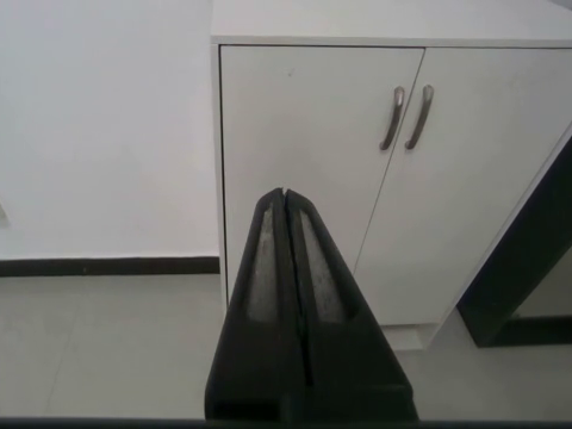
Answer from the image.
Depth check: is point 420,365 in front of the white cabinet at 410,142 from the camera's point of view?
no

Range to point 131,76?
816 mm

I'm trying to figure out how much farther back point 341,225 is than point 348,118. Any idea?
165 mm

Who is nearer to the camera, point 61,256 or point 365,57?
point 365,57

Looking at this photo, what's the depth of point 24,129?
865 mm

